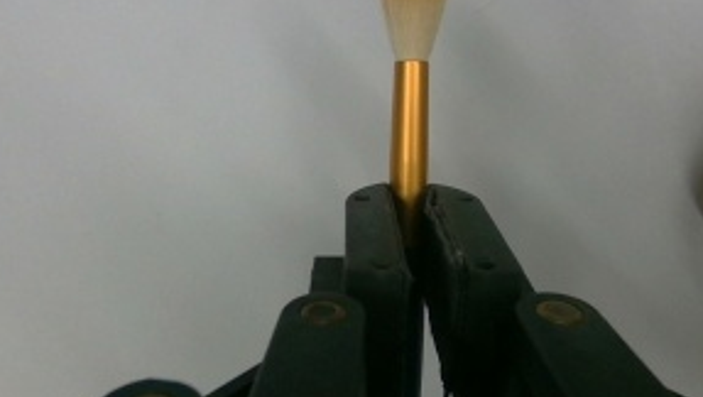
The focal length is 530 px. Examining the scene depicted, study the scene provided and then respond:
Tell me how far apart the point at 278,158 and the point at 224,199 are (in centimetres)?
1.8

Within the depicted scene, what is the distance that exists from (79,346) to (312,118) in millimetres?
88

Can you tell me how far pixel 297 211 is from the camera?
0.141 m

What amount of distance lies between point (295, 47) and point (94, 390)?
4.21 inches

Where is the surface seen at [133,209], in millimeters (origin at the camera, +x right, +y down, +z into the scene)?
(-58, 3, 142)

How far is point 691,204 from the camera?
138mm

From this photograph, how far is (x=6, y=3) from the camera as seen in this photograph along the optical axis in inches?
5.59

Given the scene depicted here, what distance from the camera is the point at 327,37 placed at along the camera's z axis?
0.140m

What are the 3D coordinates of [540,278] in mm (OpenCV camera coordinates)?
(50, 21, 140)

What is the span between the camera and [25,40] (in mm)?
142

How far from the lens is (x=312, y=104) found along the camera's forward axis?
0.140 m

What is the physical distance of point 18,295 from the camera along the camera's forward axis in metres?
0.144

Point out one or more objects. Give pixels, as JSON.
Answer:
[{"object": "brush", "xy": [407, 86]}]

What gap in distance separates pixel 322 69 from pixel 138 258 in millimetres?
70

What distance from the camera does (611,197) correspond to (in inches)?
5.45
